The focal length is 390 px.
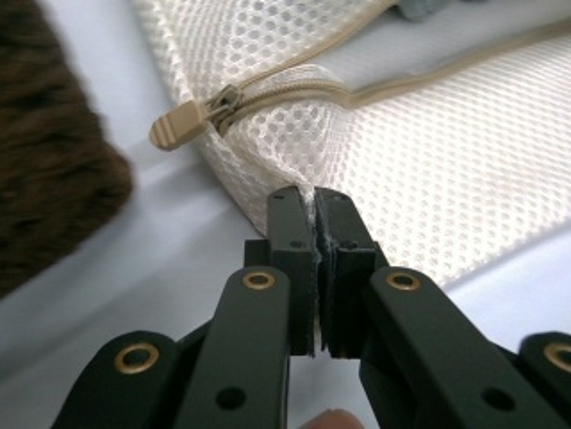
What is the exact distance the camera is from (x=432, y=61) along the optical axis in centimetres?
15.8

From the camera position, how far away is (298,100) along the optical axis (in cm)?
10.4

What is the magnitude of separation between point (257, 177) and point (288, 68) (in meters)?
0.031

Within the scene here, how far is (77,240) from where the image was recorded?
0.333 ft

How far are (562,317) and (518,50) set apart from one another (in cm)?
11.4

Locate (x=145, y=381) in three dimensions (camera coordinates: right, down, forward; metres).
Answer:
(-0.018, 0.021, 0.049)

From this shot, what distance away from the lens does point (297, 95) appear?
10.3 centimetres

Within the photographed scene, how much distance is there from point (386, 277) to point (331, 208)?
2.3 cm

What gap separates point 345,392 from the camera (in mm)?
99

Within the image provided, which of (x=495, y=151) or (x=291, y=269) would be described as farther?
(x=495, y=151)

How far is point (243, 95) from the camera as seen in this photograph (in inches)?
3.91

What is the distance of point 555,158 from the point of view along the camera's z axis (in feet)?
0.465

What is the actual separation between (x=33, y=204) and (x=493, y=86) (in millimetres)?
162

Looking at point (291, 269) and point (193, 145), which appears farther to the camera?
point (193, 145)

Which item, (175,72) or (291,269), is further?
(175,72)

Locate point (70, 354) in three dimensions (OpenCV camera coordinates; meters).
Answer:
(-0.054, 0.035, 0.094)

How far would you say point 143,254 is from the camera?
107mm

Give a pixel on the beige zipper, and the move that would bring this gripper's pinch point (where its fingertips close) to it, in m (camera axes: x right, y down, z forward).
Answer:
(318, 88), offset (0.005, -0.042, -0.008)
